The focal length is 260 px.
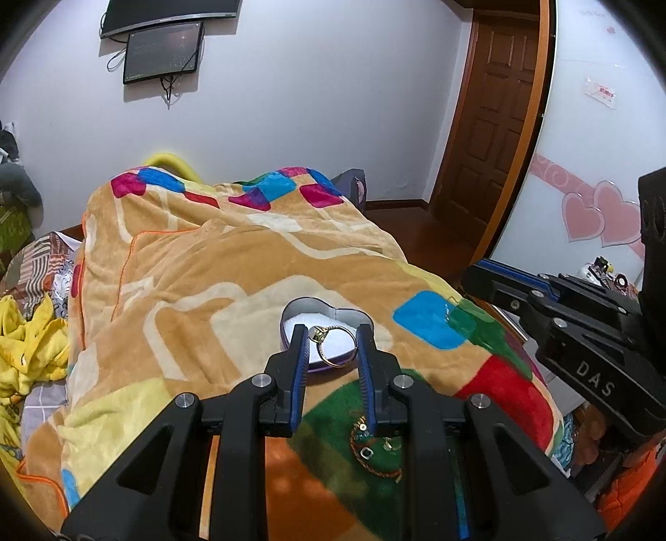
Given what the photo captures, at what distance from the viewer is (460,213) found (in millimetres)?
1862

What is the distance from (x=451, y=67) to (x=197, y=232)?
87.17 inches

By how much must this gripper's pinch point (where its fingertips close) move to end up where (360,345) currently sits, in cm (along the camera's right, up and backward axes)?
(1.1, 0.3, 2.7)

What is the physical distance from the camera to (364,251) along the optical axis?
1.478 feet

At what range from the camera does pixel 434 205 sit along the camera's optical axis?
2.11 metres

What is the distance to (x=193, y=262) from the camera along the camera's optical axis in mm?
322

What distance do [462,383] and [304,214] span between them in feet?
1.91

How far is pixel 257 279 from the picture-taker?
0.33m

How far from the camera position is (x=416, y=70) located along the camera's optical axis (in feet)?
4.46

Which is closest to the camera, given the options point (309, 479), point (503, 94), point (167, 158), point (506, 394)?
point (309, 479)

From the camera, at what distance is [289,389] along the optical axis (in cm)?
7.8

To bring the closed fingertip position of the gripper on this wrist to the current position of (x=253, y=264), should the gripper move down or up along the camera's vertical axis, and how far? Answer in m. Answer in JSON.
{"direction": "up", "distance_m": 0.040}

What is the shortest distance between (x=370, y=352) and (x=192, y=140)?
4.724 feet

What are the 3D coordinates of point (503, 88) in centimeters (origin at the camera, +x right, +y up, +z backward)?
(121.7, 129.4, -117.8)

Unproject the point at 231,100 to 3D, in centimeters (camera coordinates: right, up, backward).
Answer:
(-53.5, 87.9, -105.6)

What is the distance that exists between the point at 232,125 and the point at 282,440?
1.43 meters

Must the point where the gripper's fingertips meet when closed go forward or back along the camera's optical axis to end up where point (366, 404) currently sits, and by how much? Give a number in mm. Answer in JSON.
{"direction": "back", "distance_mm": 52}

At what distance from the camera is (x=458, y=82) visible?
4.873 feet

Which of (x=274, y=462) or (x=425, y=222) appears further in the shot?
(x=425, y=222)

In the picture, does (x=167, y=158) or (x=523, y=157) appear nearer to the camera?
(x=523, y=157)

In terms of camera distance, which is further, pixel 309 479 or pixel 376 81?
pixel 376 81

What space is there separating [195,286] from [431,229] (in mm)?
1923

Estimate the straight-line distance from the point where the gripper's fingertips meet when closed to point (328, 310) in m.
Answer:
0.16

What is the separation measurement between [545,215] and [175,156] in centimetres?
181.9

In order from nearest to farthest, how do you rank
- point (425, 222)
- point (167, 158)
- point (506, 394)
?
1. point (506, 394)
2. point (167, 158)
3. point (425, 222)

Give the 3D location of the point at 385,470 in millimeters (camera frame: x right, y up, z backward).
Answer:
(43, -169, -161)

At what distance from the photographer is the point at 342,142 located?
153.3 centimetres
